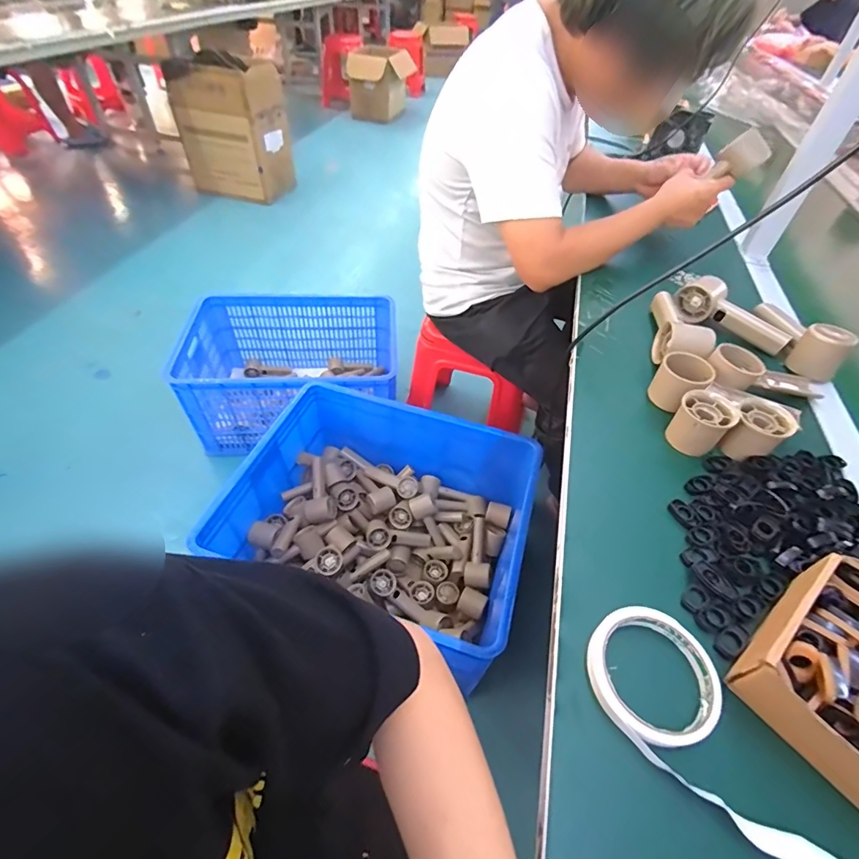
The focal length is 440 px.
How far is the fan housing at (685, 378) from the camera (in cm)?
53.9
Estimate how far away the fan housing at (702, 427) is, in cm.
49.9
